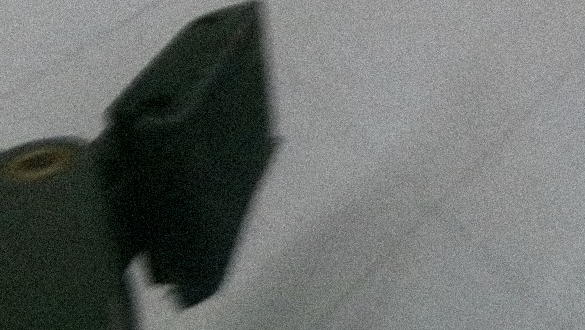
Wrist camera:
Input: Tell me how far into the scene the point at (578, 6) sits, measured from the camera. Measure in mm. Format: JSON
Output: {"estimate_mm": 157}
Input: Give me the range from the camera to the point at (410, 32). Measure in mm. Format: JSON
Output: {"estimate_mm": 157}
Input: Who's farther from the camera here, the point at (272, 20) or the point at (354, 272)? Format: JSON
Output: {"estimate": "point at (272, 20)"}
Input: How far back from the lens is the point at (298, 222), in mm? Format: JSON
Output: {"estimate_mm": 136}
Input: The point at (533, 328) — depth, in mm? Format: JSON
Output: {"estimate_mm": 122}
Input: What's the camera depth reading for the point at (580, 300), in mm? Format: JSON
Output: {"estimate_mm": 124}
